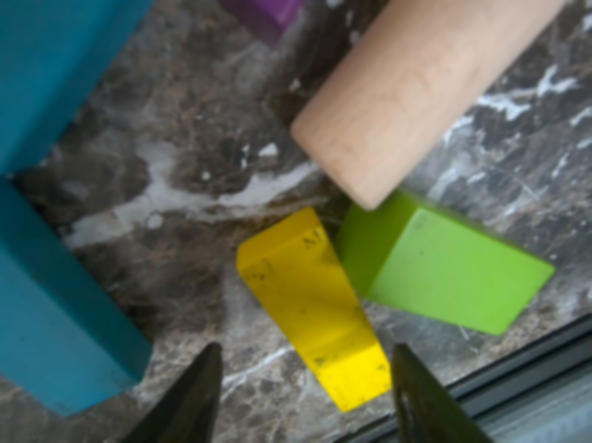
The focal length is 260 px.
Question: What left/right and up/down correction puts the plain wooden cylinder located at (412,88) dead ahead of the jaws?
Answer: 2.2cm right and 8.5cm up, then it's aligned.

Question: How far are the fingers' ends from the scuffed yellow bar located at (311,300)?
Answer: Distance is 2.2cm.

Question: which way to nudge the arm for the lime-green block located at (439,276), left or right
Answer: Right!

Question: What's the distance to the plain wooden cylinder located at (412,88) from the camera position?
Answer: The plain wooden cylinder located at (412,88) sits about 5.3cm away.

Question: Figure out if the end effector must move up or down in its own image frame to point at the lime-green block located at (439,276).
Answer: That's a move up.

